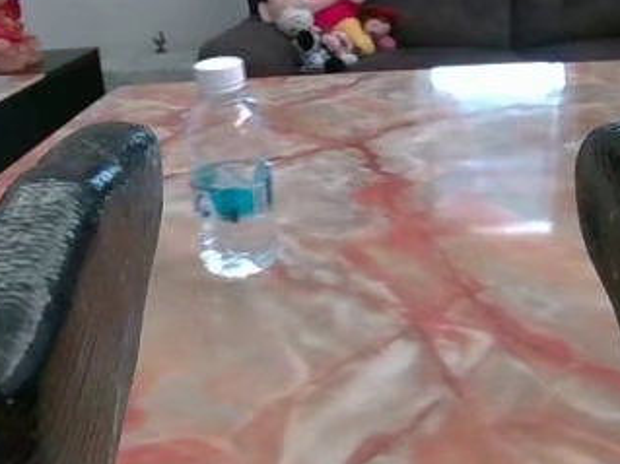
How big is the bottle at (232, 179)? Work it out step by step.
Real size ≈ 13.9 cm
Edge pixels: (222, 56), (240, 277)
Apparent size = √((240 − 222)² + (277 − 56)²) = 222 px
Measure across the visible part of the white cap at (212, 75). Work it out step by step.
Real size ≈ 2.9 cm
Edge pixels: (195, 75), (243, 75)
Apparent size = 243 − 195 = 48 px
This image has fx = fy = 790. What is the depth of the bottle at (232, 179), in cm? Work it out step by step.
Distance = focal length × real size / apparent size = 790 × 13.9 / 222 = 49.5 cm
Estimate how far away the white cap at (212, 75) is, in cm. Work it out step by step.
Distance = focal length × real size / apparent size = 790 × 2.9 / 48 = 47.7 cm
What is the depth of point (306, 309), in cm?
45.9
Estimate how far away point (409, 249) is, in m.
0.518
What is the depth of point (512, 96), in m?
0.837
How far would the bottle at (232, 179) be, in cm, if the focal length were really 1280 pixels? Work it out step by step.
Distance = focal length × real size / apparent size = 1280 × 13.9 / 222 = 80.1 cm
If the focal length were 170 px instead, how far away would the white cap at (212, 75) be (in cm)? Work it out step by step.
Distance = focal length × real size / apparent size = 170 × 2.9 / 48 = 10.3 cm
